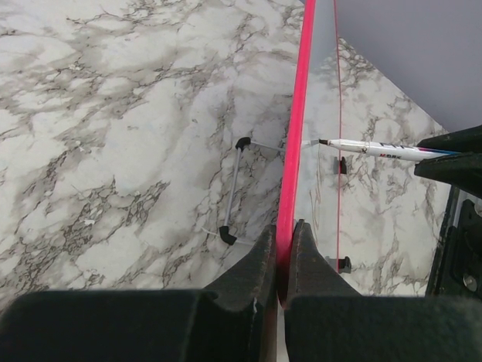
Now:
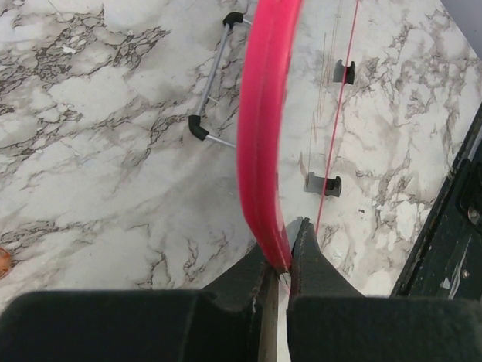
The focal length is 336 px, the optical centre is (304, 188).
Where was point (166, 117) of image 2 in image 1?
[174, 260]
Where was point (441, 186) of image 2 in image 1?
[433, 259]
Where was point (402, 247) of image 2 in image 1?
hidden
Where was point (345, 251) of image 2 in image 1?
hidden
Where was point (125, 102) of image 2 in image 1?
[138, 255]
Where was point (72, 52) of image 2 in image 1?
[92, 223]
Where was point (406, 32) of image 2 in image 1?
[373, 125]
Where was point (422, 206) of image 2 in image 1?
[417, 285]
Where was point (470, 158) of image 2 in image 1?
[455, 225]
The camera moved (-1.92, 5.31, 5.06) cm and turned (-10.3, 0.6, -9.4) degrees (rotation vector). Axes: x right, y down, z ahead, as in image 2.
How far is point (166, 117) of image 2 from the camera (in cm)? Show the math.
Same point in image 1: (174, 260)
Lens distortion: small
With the camera's turn undone = (174, 260) rotated by (10.3, -0.6, 9.4) degrees = (167, 177)
Shift in y = 177 - 117 = 60 px
Pixels from centre = 177 - 188 = -11 px
Depth = (focal length × move down - pixels from centre × move ahead) / shift = (336 × 5.31 - (-11) × 5.06) / 60 = (1784.16 - (-55.66)) / 60 = 1839.82 / 60 = 30.7 cm
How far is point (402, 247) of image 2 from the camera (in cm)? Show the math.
Same point in image 1: hidden, so can't triangulate
Estimated depth ≈ 43.2 cm
